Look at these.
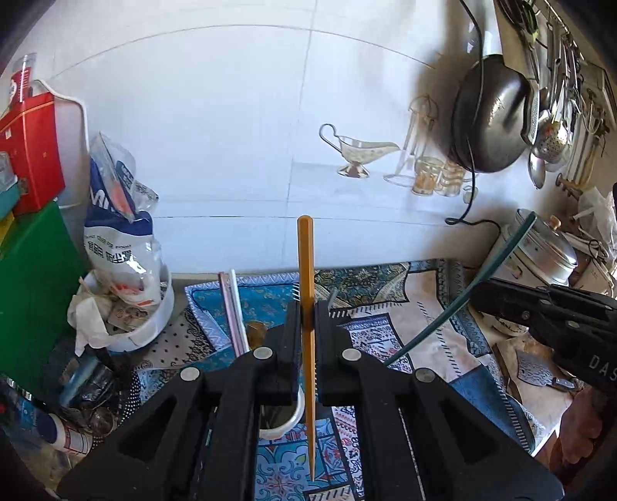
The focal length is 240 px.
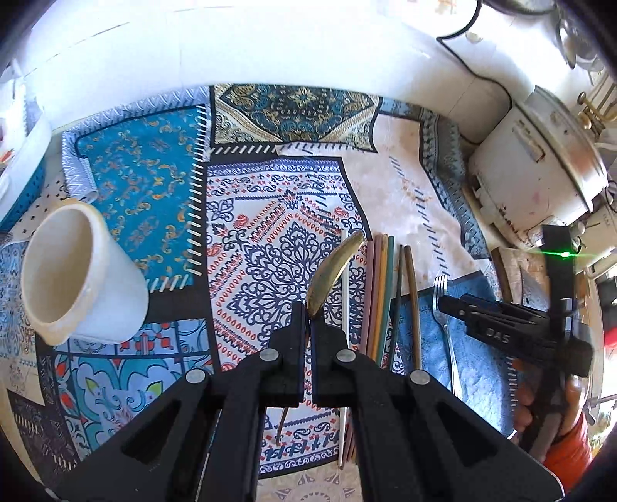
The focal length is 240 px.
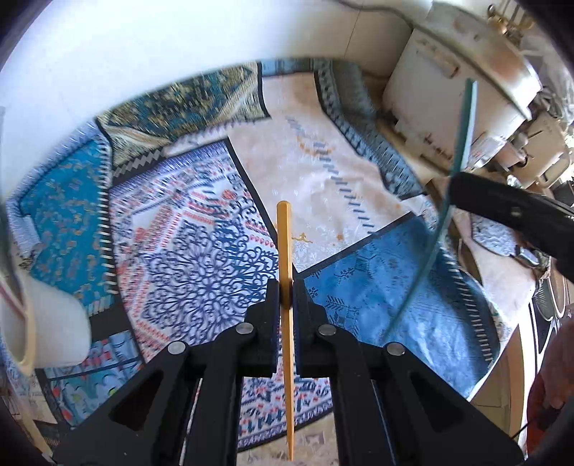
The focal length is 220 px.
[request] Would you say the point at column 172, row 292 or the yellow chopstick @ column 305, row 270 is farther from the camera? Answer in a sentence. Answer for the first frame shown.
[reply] In terms of distance to the camera, between the point at column 172, row 292 and the yellow chopstick @ column 305, row 270 the larger belongs to the point at column 172, row 292.
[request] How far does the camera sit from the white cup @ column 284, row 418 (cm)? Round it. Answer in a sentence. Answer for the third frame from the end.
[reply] From where the picture was taken, the white cup @ column 284, row 418 is about 22 cm away.
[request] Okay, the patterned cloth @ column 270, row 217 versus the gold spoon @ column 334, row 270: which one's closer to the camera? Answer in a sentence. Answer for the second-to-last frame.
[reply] Checking the patterned cloth @ column 270, row 217 against the gold spoon @ column 334, row 270, the one with less depth is the gold spoon.
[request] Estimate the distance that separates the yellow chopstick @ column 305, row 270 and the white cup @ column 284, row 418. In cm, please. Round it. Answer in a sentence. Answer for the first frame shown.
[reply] The distance of the yellow chopstick @ column 305, row 270 from the white cup @ column 284, row 418 is about 21 cm.
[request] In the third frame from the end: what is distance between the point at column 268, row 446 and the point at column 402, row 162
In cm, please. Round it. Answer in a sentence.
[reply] From the point at column 268, row 446 to the point at column 402, row 162 it is 48 cm.
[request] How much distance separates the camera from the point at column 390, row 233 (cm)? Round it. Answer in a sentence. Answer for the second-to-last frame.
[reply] The estimated depth of the point at column 390, row 233 from the camera is 27 cm.
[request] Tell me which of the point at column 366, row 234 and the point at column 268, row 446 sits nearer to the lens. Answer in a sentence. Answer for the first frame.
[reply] Measured from the camera, the closer of the point at column 366, row 234 and the point at column 268, row 446 is the point at column 268, row 446.
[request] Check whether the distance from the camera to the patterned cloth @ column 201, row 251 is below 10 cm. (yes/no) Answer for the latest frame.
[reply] no
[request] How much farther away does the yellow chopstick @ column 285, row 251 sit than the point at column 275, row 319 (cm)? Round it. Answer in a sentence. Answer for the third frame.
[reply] Relative to the camera, the yellow chopstick @ column 285, row 251 is deeper than the point at column 275, row 319 by 4 cm.
